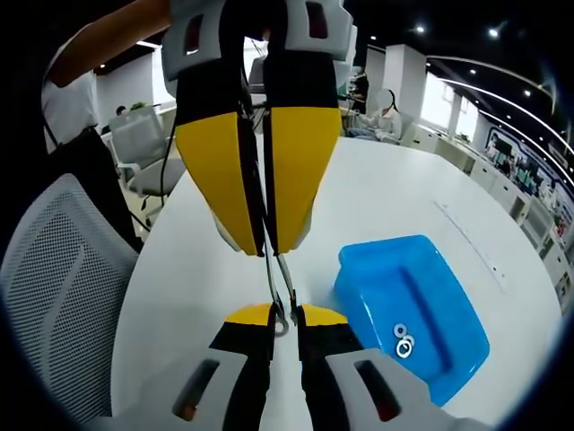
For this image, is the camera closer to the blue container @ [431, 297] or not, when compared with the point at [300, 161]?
No.
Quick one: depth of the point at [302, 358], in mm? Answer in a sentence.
Seen from the camera, the point at [302, 358] lies at a depth of 64 millimeters.
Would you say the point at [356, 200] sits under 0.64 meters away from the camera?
Yes.
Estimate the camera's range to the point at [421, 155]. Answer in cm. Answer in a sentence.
The range from the camera to the point at [421, 155] is 68.4 centimeters.
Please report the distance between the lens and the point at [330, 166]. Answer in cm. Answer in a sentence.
The point at [330, 166] lies at roughly 44.0 centimeters from the camera.
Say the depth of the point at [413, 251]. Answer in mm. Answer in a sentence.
Seen from the camera, the point at [413, 251] lies at a depth of 187 millimeters.
